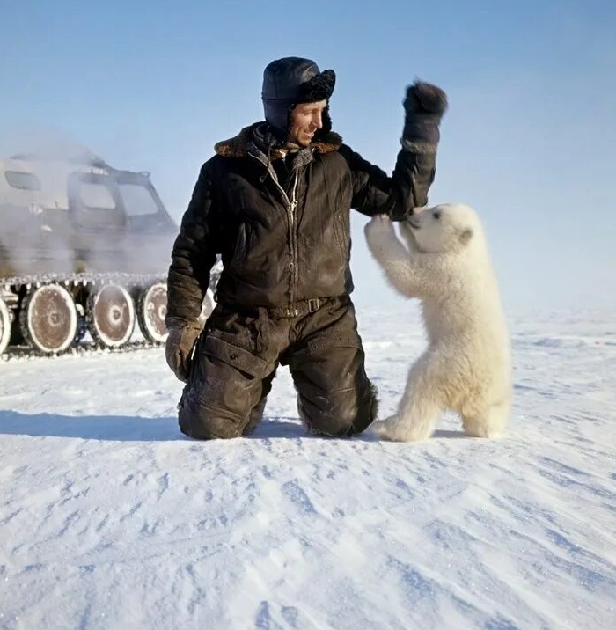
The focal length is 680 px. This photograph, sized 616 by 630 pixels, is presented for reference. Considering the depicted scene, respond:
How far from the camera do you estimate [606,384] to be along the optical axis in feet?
15.8

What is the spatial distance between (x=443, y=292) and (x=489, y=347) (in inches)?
11.7

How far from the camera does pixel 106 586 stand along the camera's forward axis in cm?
150

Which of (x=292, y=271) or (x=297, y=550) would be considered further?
(x=292, y=271)

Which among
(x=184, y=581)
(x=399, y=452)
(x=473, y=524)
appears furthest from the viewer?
(x=399, y=452)

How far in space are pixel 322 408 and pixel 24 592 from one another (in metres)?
1.66

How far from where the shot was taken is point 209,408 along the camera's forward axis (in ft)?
9.57

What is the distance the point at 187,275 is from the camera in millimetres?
3202

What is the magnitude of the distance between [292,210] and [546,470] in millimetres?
1440

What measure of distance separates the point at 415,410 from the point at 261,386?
0.76 meters

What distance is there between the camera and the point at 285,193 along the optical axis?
2.93m

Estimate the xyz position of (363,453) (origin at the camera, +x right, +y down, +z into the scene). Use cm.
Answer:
(21, 53, 260)

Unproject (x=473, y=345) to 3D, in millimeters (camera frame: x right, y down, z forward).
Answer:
(666, 122, 2752)

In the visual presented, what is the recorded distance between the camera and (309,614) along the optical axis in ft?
4.41

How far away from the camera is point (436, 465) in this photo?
2.40 meters

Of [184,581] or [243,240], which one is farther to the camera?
[243,240]

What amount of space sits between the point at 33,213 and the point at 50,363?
2.19 meters

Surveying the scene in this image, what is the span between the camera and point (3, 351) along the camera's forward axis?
748 centimetres

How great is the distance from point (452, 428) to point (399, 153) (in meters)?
1.29

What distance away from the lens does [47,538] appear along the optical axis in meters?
1.83

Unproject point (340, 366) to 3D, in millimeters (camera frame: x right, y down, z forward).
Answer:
(144, 231, 3052)

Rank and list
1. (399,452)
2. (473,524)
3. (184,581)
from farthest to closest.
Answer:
(399,452)
(473,524)
(184,581)

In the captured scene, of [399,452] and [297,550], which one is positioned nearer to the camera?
[297,550]
